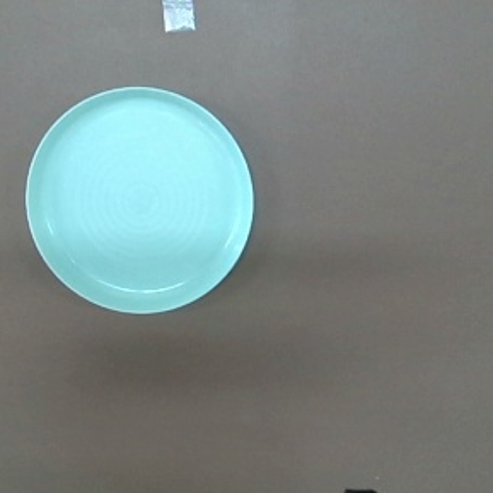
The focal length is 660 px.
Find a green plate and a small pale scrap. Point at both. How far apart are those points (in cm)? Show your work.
Green plate: pixel (139, 179), depth ≈ 54.1 cm
Small pale scrap: pixel (176, 2), depth ≈ 51.4 cm
Offset across the image ≈ 13.9 cm
Depth offset = 54.1 - 51.4 = 2.7 cm
Distance = sqrt(offset across the image^2 + depth offset^2) = sqrt(13.9^2 + 2.7^2) = 14.2 cm
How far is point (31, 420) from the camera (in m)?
0.59
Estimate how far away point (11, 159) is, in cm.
54.4
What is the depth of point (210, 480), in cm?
59.9
